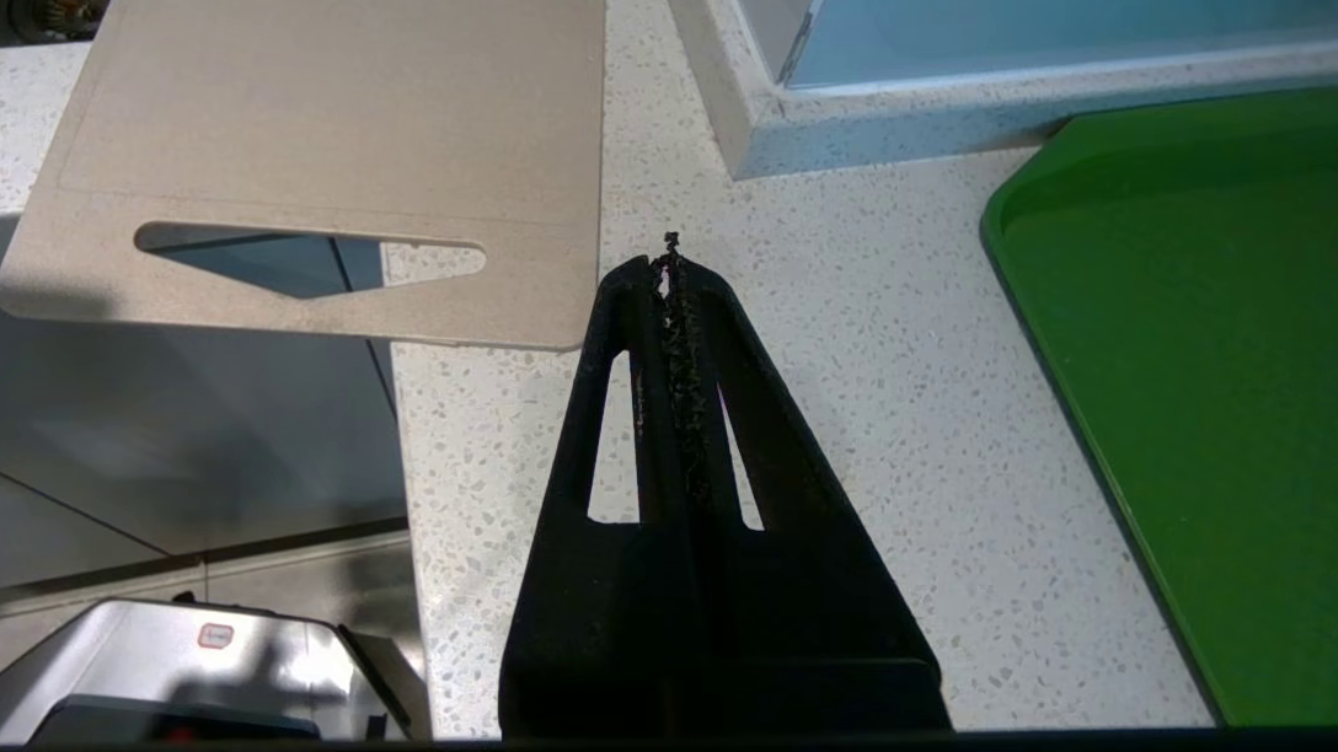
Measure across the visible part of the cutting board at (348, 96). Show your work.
Physical size ~ 25.7 cm
Opposite edges: (77, 82), (600, 109)
Apparent size = sqrt((600 - 77)**2 + (109 - 82)**2) = 524 px
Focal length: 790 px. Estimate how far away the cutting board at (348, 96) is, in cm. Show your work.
Depth = focal length * physical size / apparent size = 790 * 25.7 / 524 = 38.7 cm
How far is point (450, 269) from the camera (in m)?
0.364
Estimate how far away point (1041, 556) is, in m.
0.337
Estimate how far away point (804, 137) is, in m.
0.391
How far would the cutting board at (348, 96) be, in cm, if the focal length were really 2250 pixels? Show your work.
Depth = focal length * physical size / apparent size = 2250 * 25.7 / 524 = 110.4 cm
